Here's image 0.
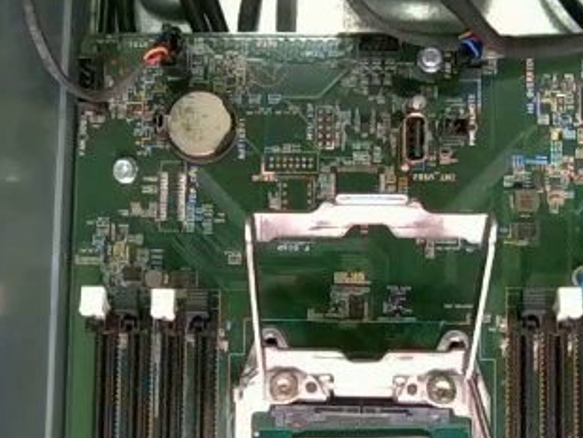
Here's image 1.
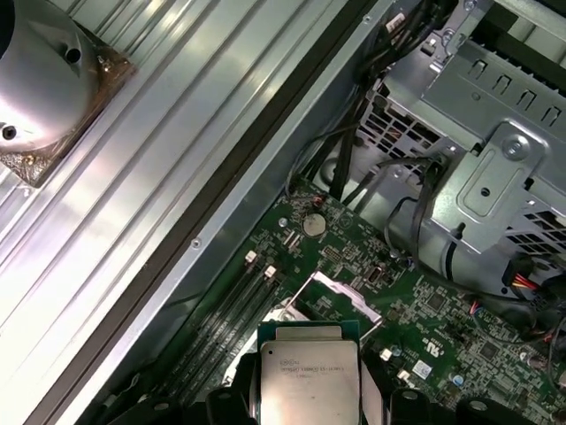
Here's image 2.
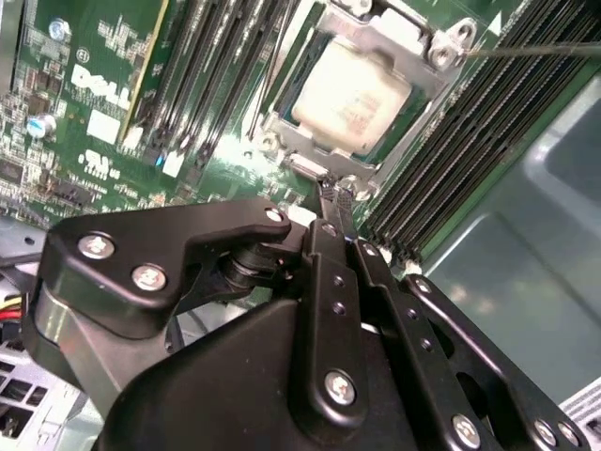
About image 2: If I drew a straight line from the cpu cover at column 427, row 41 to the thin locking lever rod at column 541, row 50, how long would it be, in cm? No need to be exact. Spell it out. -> Five centimetres
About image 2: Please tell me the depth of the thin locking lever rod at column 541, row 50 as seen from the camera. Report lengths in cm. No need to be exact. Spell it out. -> Twelve centimetres
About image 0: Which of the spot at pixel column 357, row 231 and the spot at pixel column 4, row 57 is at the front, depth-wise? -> The spot at pixel column 4, row 57
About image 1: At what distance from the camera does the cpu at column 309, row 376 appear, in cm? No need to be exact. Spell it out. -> Fifteen centimetres
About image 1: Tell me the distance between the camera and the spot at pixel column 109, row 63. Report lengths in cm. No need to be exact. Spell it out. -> Thirty-five centimetres
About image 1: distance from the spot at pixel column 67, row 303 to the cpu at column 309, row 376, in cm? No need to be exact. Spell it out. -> Thirty centimetres
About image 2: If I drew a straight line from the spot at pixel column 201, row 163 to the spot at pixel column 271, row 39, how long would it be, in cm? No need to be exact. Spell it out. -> Six centimetres
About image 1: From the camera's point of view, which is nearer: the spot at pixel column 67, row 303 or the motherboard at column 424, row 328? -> The motherboard at column 424, row 328
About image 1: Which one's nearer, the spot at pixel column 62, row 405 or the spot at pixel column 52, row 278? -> The spot at pixel column 62, row 405
